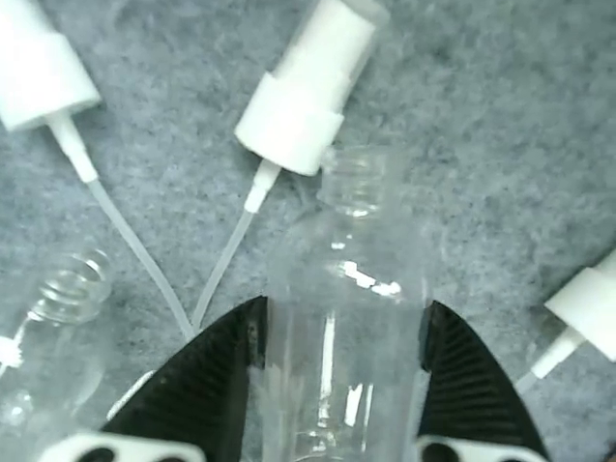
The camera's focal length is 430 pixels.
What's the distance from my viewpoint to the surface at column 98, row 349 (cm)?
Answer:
I'd estimate 14.4 cm.
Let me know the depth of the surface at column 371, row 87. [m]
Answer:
Around 0.117 m.
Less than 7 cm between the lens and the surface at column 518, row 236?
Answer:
nope
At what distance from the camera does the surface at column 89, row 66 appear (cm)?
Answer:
Somewhere near 11.8 cm.
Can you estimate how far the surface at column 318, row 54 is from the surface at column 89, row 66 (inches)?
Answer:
Around 2.5 in, point to point.
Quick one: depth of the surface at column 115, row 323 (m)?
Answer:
It's 0.141 m away.
